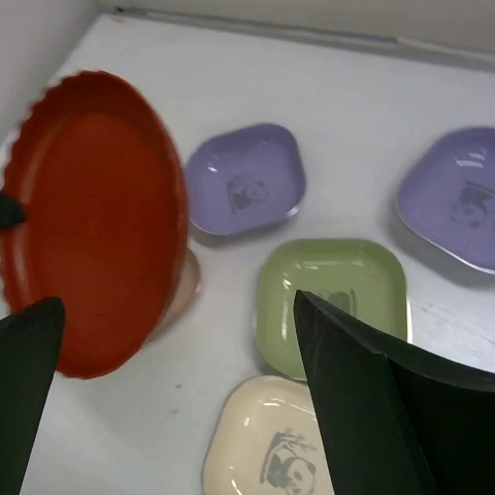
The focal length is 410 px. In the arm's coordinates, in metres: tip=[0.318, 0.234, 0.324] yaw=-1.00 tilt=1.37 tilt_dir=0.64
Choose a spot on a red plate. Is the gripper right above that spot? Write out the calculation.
Red plate: at (93, 170)
Spot straight below the gripper: (289, 402)
Gap right in the picture ≈ -0.067 m
Gap up in the picture ≈ 0.101 m
Picture right, in the arm's axes = (cos(yaw), sin(yaw)) = (cos(-1.00), sin(-1.00)) = (0.540, -0.841)
Picture up, in the arm's axes = (-sin(yaw), cos(yaw)) = (0.841, 0.540)
Move = gap right × picture right + gap up × picture up = -0.067 × (0.540, -0.841) + 0.101 × (0.841, 0.540) = (0.049, 0.111) m
Goal = tip + move = (0.318, 0.234) + (0.049, 0.111) = (0.367, 0.345) m
Length of the move = √(0.049² + 0.111²) = 0.121 m
Lined up (within 0.02 m)? 0.121 ≥ 0.02, so no
